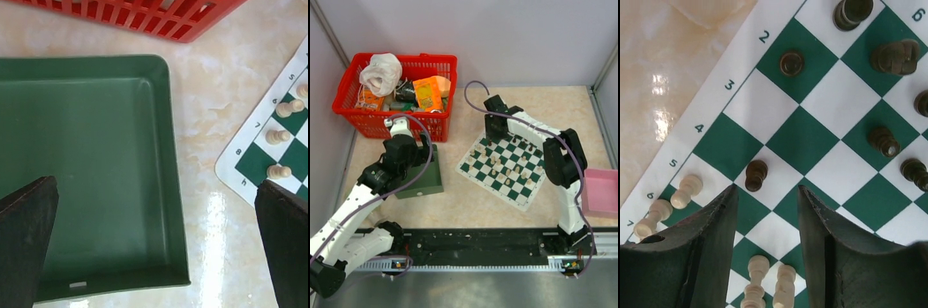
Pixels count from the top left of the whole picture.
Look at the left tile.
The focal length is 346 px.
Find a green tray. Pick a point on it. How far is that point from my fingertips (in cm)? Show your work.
Where the fingertips would meet: at (154, 189), depth ~ 14.9 cm
Green tray: at (68, 152), depth ~ 33.6 cm
Ahead = object depth - fingertip depth = 33.6 - 14.9 = 18.7 cm
Right of the fingertips ~ -8.2 cm
Down from the fingertips ~ -1.1 cm
Total distance = sqrt(ahead**2 + right**2 + down**2) = sqrt(18.7**2 + (-8.2)**2 + (-1.1)**2) = 20.4 cm
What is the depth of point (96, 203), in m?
0.335
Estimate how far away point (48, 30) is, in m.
0.347
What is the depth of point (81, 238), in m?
0.328
